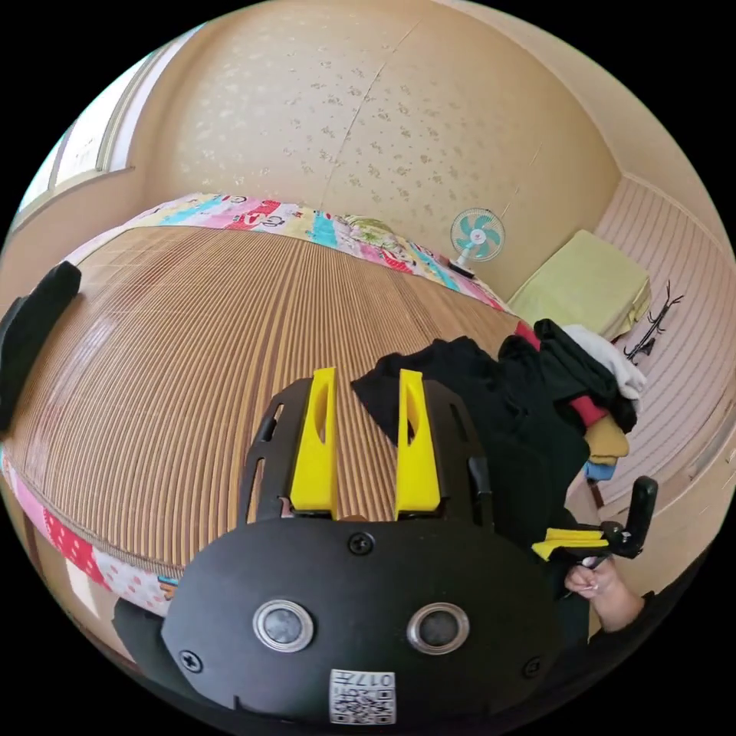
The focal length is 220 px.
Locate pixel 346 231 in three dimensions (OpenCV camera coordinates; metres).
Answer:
(-0.133, -0.816, 1.062)

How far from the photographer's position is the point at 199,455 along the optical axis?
17.3cm

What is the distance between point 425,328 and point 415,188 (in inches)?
54.57

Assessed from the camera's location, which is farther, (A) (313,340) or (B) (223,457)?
(A) (313,340)

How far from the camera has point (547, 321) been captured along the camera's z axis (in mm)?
526

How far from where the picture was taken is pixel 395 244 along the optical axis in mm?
1129

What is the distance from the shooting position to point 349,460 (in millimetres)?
239

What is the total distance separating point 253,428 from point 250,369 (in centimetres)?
9.1

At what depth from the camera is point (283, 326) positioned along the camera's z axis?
355 millimetres

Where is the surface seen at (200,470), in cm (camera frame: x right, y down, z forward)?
(-17.1, 9.4, 16.5)

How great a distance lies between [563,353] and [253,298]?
2.552 feet

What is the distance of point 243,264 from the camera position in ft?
1.481

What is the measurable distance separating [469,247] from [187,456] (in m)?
1.736

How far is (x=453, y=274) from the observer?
1.255 metres

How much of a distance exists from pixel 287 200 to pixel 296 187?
0.114m

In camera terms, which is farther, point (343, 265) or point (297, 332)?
point (343, 265)

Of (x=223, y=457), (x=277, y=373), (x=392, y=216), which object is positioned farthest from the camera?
(x=392, y=216)

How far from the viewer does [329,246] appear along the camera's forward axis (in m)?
0.757

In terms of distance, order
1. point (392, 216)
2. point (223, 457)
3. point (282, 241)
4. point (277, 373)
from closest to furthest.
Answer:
point (223, 457) < point (277, 373) < point (282, 241) < point (392, 216)

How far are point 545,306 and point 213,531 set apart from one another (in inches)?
99.77

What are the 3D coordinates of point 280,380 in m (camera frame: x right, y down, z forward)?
(-0.122, 0.006, 0.278)

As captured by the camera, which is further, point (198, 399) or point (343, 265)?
point (343, 265)

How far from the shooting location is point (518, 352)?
21.21 inches
